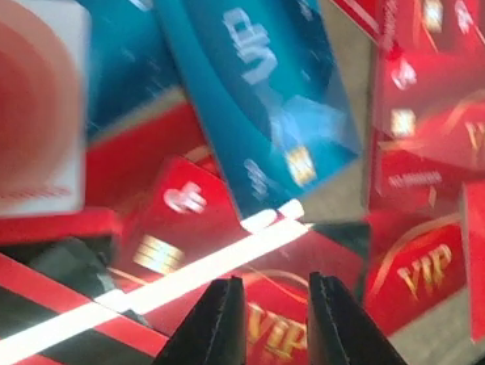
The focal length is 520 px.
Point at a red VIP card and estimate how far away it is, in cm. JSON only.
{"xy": [447, 109], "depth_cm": 20.7}
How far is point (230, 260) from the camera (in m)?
0.159
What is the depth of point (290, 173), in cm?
16.8
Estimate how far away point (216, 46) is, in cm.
15.1
